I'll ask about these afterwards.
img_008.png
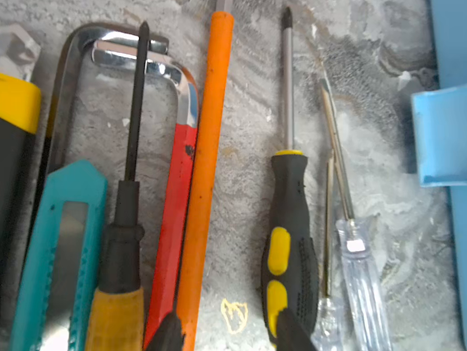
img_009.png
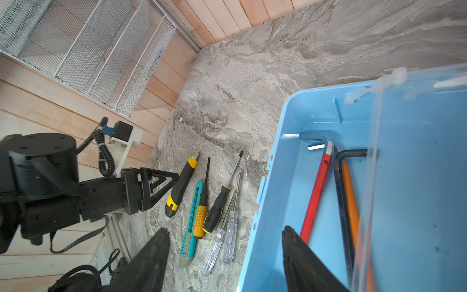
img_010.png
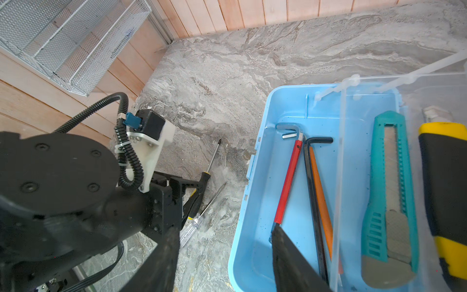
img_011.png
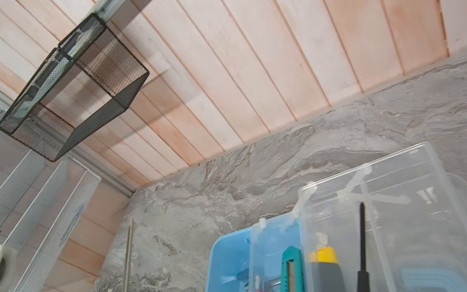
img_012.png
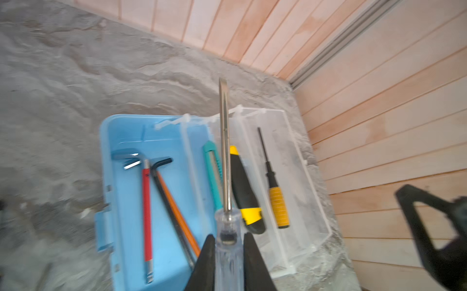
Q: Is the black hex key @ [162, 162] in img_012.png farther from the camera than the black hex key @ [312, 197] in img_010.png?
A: yes
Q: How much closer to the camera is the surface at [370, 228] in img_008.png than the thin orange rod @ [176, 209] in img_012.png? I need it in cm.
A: 10.9 cm
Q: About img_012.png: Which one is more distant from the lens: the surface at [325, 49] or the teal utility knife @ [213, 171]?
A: the surface at [325, 49]
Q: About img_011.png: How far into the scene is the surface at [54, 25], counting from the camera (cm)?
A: approx. 59.3 cm
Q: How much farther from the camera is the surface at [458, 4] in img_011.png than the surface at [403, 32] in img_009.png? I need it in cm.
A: 19.9 cm
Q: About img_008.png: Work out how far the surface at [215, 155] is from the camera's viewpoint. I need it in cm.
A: approx. 14.0 cm
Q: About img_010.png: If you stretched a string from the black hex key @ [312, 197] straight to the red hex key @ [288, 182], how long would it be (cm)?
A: approx. 3.7 cm
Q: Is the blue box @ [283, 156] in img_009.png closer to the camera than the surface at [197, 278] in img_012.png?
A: no
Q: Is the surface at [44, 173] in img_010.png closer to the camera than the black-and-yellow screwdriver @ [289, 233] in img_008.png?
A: yes
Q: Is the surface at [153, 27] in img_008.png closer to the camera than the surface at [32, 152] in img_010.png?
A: no
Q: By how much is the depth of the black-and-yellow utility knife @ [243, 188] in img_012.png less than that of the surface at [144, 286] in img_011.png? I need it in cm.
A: 31.0 cm
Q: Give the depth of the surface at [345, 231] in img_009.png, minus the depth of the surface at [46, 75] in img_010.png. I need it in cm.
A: -22.5 cm
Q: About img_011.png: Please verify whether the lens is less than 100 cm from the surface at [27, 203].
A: yes
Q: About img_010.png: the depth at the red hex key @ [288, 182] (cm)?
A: approx. 25.4 cm
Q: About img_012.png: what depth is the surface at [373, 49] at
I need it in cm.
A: approx. 50.6 cm
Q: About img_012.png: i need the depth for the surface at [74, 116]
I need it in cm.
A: approx. 26.1 cm
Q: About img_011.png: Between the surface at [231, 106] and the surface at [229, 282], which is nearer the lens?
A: the surface at [229, 282]
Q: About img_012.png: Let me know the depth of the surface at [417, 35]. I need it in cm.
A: approx. 43.3 cm
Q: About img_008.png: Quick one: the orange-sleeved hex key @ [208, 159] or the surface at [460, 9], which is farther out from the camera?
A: the surface at [460, 9]
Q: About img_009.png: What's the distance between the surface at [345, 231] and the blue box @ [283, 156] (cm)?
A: approx. 10.3 cm
